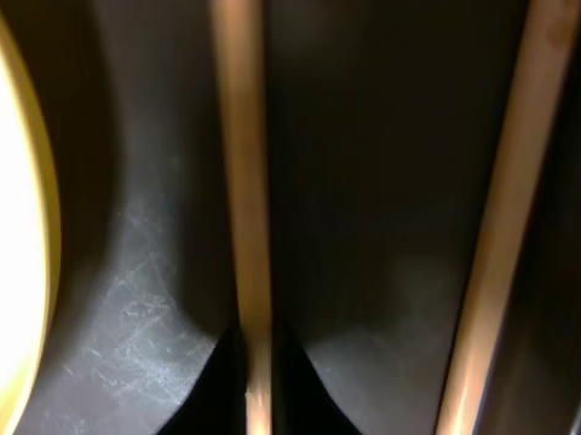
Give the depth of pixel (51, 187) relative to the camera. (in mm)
85 mm.
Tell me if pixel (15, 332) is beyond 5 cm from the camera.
Yes.
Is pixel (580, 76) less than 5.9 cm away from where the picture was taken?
No.
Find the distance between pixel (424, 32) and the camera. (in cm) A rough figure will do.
8 cm.
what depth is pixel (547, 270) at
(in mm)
98 mm.
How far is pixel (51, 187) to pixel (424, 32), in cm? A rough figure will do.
9 cm.
